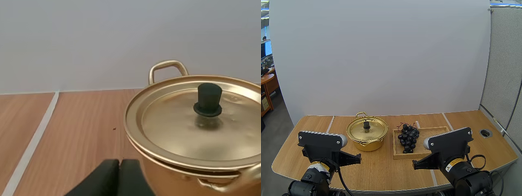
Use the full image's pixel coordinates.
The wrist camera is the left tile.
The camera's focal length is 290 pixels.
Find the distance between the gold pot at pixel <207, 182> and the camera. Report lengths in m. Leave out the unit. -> 0.227
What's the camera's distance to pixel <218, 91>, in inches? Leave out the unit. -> 10.6
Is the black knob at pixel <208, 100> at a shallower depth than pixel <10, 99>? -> yes
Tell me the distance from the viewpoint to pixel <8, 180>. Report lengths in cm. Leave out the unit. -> 33.2
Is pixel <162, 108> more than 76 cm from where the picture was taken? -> no
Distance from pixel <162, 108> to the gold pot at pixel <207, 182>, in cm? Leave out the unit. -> 10.1
